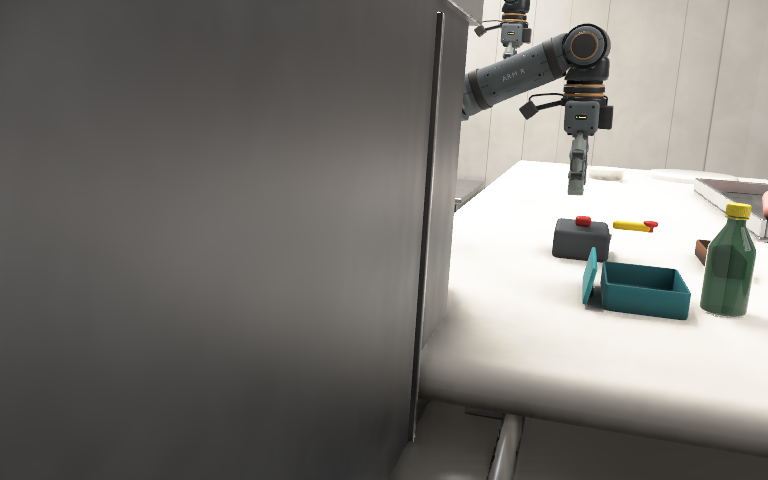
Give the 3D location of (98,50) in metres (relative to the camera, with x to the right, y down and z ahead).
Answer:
(-0.079, -0.052, 0.192)

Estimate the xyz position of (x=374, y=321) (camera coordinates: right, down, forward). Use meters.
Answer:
(-0.007, 0.059, 0.509)

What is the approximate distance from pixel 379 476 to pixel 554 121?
3.708 m

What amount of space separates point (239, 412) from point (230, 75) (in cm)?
14.3

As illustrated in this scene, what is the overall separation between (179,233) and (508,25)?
5.449ft

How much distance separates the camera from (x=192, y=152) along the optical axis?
245 millimetres

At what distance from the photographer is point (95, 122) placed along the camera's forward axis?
194 millimetres

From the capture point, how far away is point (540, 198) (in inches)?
75.03

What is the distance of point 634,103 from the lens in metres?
3.908

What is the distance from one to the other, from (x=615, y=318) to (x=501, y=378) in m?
0.249

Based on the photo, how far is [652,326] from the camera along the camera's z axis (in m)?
0.820

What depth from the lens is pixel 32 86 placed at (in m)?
0.171

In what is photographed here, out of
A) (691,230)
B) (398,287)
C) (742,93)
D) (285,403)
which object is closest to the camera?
(285,403)

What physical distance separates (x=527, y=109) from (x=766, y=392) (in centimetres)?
61.6

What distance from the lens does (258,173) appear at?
0.297 metres

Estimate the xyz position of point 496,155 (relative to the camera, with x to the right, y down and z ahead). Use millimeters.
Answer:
(671, -504, 4166)

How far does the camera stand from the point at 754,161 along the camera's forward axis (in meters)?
3.796

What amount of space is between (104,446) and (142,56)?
0.120 metres

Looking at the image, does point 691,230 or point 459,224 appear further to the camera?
point 691,230

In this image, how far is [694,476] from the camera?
2.109 ft

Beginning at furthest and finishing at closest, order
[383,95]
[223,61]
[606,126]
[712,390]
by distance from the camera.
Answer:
[606,126] → [712,390] → [383,95] → [223,61]

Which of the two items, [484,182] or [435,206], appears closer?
[435,206]

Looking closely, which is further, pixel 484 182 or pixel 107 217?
pixel 484 182
